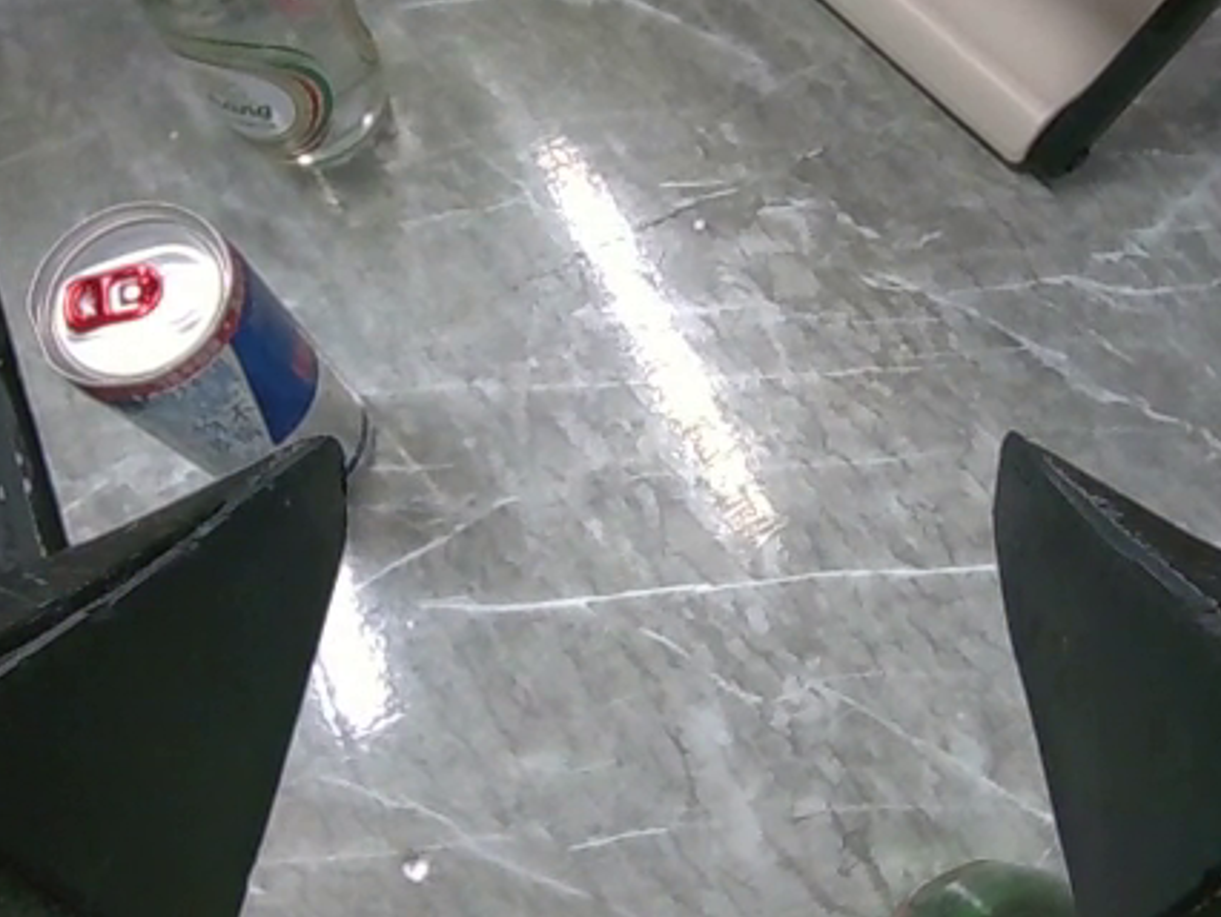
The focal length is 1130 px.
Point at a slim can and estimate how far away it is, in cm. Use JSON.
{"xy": [156, 319], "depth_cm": 28.2}
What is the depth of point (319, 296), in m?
0.430
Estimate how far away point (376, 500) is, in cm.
40.0
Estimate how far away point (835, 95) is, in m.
0.464
